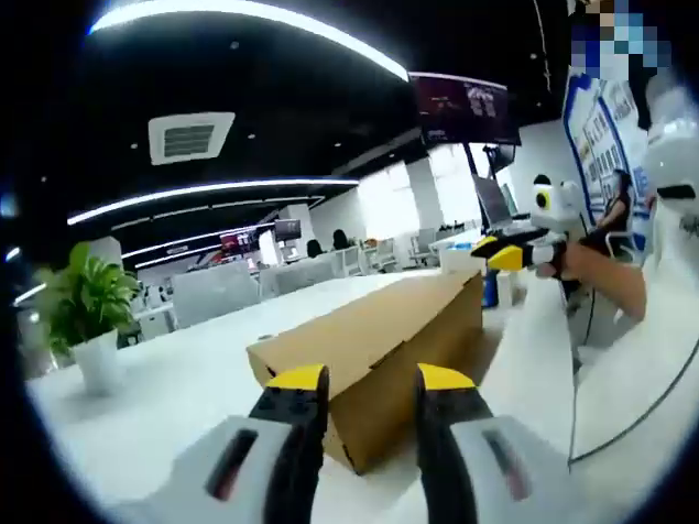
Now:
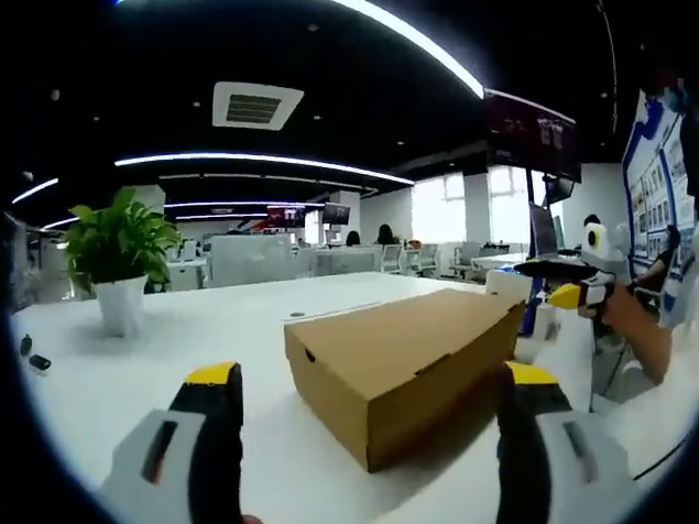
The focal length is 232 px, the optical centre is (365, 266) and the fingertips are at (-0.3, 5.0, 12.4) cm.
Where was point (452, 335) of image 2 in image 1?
[407, 321]
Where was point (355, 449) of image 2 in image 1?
[336, 453]
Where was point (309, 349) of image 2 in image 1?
[269, 365]
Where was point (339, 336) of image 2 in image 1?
[298, 346]
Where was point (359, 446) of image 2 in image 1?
[337, 448]
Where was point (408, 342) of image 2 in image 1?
[363, 338]
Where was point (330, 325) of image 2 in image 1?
[288, 337]
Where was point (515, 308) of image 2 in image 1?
[470, 282]
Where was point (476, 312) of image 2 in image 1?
[430, 294]
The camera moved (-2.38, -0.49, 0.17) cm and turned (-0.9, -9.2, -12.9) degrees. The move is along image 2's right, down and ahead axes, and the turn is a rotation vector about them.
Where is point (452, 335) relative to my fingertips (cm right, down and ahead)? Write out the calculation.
In image 1: (407, 321)
Lens distortion: too large to triangulate
Estimated depth ~ 19.7 cm
Right of the camera ~ 8.1 cm
Down from the camera ~ 6.4 cm
Offset = (right, down, depth) - fingertips = (8.1, 6.4, 19.7) - (-0.3, 5.0, 12.4) = (8.4, 1.4, 7.3) cm
If I closed now, would that point be between the fingertips? no
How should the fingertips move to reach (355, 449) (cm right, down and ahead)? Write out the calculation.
In image 1: (336, 453)
Lens distortion: too large to triangulate
Estimated depth ~ 14.2 cm
Right of the camera ~ -0.8 cm
Down from the camera ~ 14.6 cm
Offset = (right, down, depth) - fingertips = (-0.8, 14.6, 14.2) - (-0.3, 5.0, 12.4) = (-0.5, 9.6, 1.8) cm
If I closed now, would that point be between the fingertips? no
